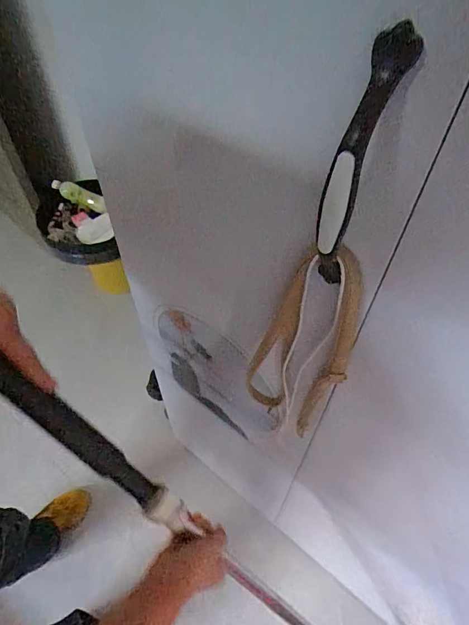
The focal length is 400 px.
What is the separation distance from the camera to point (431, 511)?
2.012ft

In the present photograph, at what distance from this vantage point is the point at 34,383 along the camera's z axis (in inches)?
14.64

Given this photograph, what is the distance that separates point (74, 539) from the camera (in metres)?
1.143

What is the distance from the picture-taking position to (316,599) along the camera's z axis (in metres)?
1.050

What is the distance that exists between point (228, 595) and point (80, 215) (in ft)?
4.192

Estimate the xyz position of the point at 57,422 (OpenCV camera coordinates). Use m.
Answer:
(-0.171, 0.107, 0.391)

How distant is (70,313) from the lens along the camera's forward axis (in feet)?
5.279

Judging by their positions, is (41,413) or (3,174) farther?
(3,174)

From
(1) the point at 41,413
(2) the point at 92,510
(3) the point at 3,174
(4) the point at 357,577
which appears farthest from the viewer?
(3) the point at 3,174

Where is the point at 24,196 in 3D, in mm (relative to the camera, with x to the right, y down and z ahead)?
(-870, -483, 1677)

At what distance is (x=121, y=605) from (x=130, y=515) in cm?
85.9

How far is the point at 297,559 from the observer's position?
1.079 metres

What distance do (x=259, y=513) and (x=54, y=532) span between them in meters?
0.576

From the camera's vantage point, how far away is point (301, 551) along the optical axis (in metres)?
1.070

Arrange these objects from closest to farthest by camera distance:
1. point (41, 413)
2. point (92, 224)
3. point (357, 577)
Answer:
point (41, 413)
point (357, 577)
point (92, 224)

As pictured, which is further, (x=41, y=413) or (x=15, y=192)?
(x=15, y=192)

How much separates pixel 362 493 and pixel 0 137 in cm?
168.2

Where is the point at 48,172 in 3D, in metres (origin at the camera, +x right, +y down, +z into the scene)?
(-0.671, -0.506, 1.461)

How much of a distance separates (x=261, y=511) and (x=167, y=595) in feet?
2.357

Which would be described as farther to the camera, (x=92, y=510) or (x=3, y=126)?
(x=3, y=126)

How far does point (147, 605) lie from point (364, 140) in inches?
19.86

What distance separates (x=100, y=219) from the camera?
1324 millimetres

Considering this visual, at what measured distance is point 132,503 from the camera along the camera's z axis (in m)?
1.245
